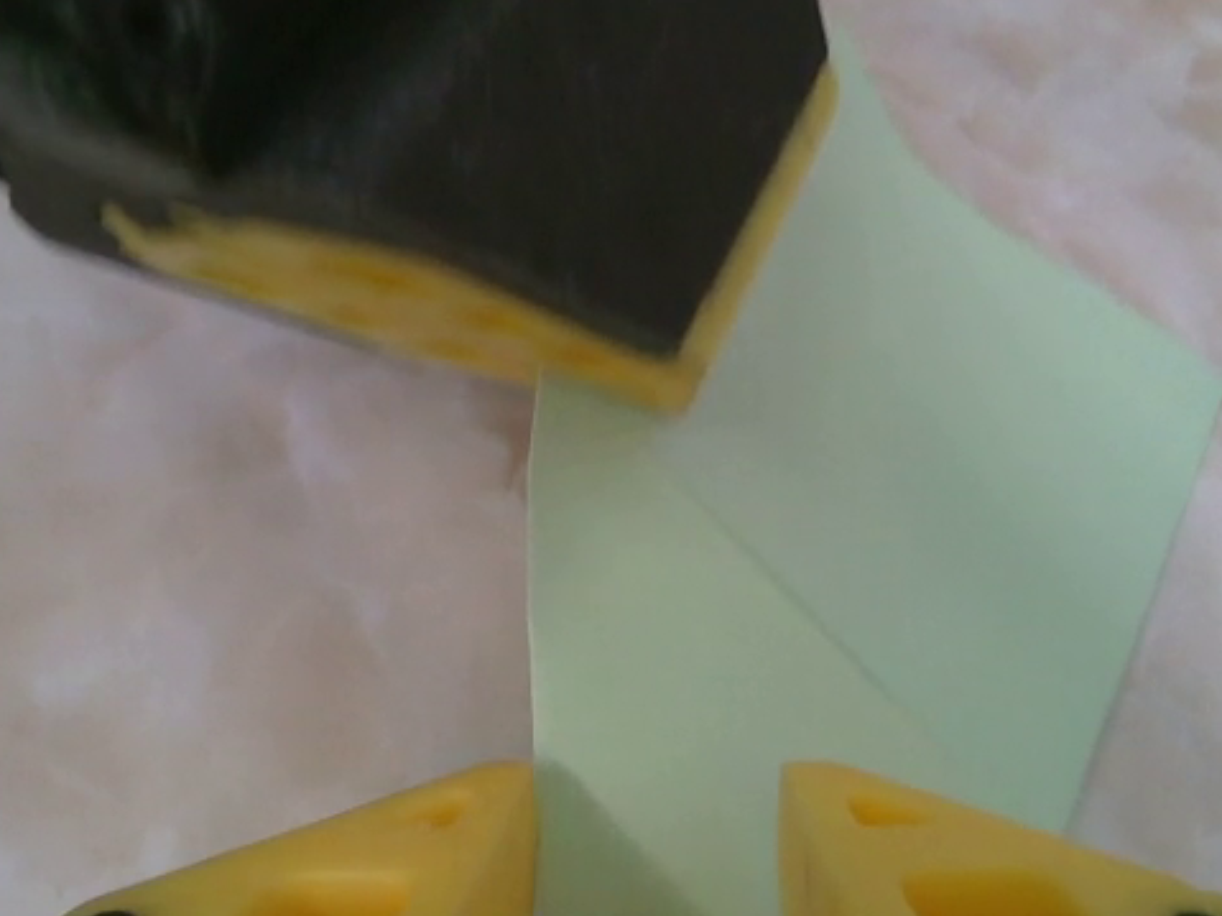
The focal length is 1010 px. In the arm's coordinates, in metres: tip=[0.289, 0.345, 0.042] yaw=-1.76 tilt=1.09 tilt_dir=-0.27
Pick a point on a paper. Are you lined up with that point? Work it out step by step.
Paper: pixel (878, 562)
Going straight down, the gripper lands at: (624, 883)
Gap right in the picture ≈ 0.037 m
Gap up in the picture ≈ 0.045 m
Picture right, in the arm's axes = (cos(yaw), sin(yaw)) = (cos(-1.76), sin(-1.76)) = (-0.188, -0.982)
Picture up, in the arm's axes = (-sin(yaw), cos(yaw)) = (0.982, -0.188)
Move = gap right × picture right + gap up × picture up = 0.037 × (-0.188, -0.982) + 0.045 × (0.982, -0.188) = (0.037, -0.045) m
Goal = tip + move = (0.289, 0.345) + (0.037, -0.045) = (0.326, 0.300) m
Distance to move = √(0.037² + (-0.045)²) = 0.058 m
Lined up (within 0.02 m)? 0.058 ≥ 0.02, so no
